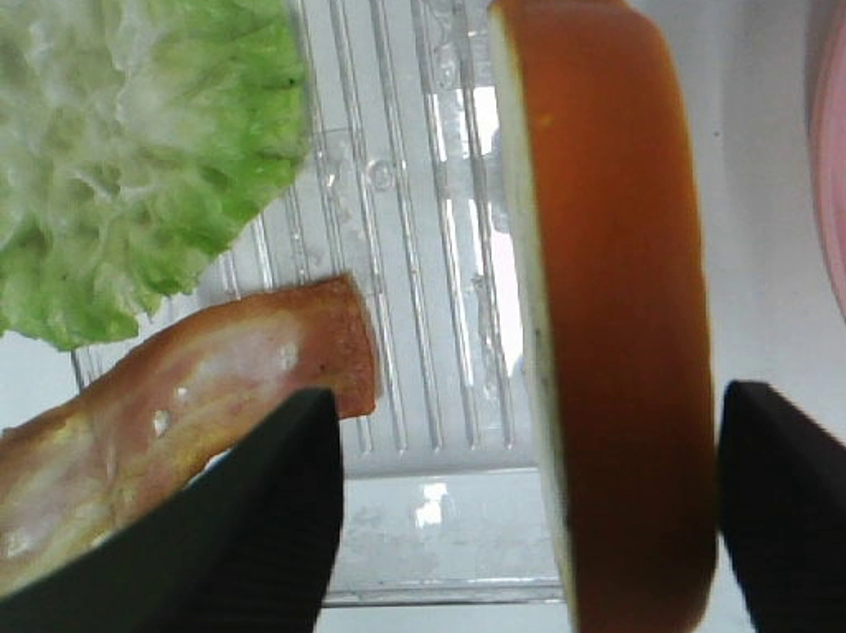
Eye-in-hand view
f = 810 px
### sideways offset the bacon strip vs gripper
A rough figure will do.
10 cm to the left.

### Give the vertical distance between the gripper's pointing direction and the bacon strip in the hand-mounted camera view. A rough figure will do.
5 cm down.

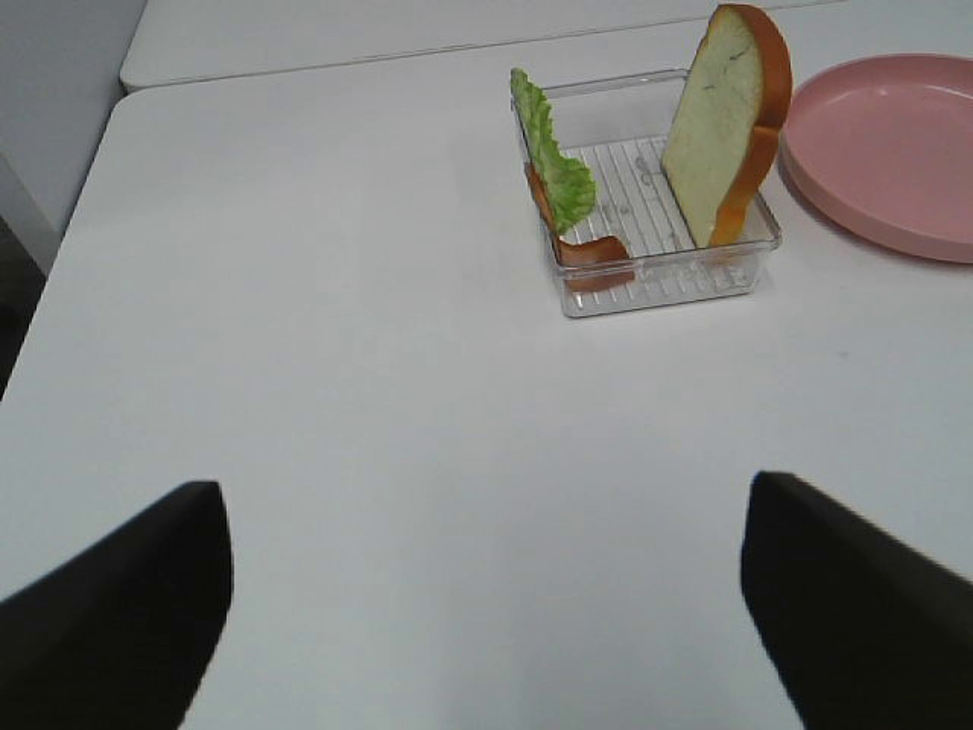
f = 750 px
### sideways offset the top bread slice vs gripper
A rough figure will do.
15 cm to the right.

